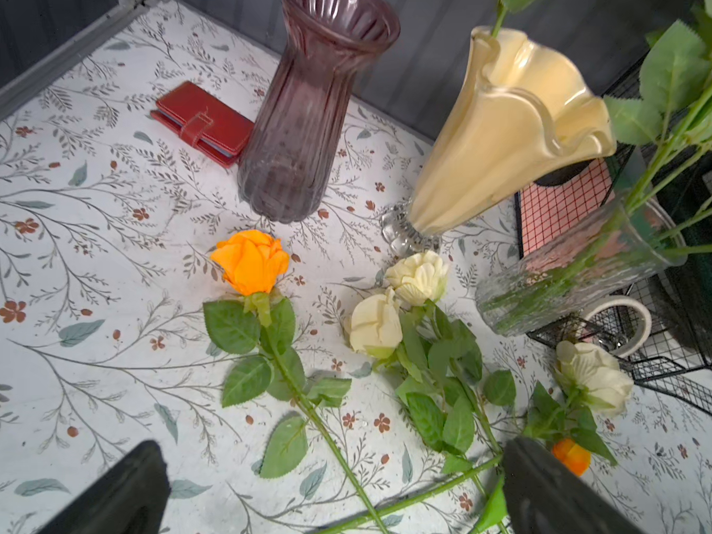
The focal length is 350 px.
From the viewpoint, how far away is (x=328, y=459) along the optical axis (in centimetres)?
31.6

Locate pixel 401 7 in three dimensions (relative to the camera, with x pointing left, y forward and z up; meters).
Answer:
(-0.063, 0.494, 0.344)

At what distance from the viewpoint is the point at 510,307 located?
43.6cm

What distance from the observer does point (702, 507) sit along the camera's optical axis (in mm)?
480

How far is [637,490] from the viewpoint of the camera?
1.470 ft

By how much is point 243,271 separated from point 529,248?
434 millimetres

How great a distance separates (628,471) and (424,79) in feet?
1.852

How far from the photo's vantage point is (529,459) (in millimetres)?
88

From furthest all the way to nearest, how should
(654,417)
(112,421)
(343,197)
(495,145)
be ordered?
(654,417) > (343,197) > (495,145) > (112,421)

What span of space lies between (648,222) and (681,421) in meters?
0.342

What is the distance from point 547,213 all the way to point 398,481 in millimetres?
472

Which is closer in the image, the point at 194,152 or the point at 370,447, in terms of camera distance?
the point at 370,447

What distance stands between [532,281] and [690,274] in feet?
1.061

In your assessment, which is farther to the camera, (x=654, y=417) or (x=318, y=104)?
(x=654, y=417)

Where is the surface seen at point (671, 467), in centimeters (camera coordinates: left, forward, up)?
(-40.2, 48.9, -24.0)

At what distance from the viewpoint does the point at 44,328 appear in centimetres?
26.6

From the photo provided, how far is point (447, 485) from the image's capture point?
0.341 meters

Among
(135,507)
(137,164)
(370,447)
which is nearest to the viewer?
(135,507)

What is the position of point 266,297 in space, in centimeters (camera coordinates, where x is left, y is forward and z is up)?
(8.4, 32.4, -2.6)

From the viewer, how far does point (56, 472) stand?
0.235 m

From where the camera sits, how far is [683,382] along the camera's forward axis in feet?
1.872

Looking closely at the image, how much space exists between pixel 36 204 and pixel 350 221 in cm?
32.1

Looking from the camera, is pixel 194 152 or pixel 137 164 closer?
pixel 137 164
